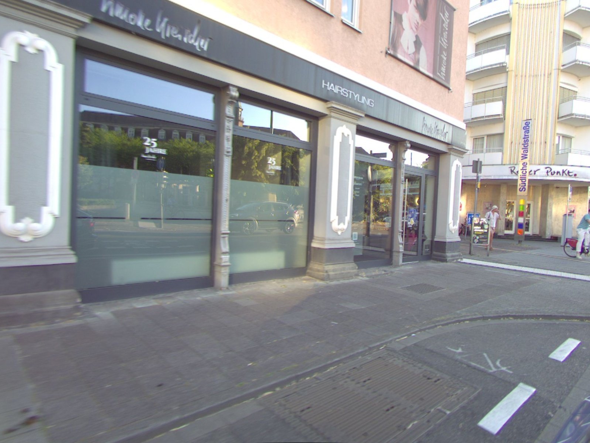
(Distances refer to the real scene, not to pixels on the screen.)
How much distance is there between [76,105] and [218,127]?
189 centimetres

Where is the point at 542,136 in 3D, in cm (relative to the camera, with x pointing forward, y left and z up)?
(2268, -1556, 518)

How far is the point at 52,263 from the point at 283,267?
4.56 m

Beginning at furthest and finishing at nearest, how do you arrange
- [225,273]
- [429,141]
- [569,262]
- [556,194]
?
[556,194] > [569,262] > [429,141] > [225,273]

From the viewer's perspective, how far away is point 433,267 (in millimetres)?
8934

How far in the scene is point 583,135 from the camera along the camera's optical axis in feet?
77.1

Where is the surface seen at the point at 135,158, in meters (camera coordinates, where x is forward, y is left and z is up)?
(15.46, 6.70, 2.54)

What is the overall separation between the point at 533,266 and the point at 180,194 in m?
9.65

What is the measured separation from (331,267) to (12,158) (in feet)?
16.3

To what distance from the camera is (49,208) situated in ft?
13.1

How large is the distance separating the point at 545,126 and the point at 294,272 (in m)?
23.2

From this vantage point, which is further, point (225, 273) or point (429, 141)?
point (429, 141)

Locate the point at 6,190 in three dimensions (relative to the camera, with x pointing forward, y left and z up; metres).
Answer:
(3.74, 2.90, 0.30)

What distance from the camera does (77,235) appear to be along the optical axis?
449 centimetres

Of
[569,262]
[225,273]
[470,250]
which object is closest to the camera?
[225,273]

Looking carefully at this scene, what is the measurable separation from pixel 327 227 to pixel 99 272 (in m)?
3.88

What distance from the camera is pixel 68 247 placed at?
440cm

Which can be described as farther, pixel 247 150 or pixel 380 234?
pixel 380 234

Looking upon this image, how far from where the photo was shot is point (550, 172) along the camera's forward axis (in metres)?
20.6

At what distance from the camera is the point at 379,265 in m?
8.60

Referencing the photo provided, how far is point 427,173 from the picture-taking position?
1115 cm

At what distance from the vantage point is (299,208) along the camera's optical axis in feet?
23.3

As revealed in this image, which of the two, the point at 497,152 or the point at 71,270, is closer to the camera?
the point at 71,270
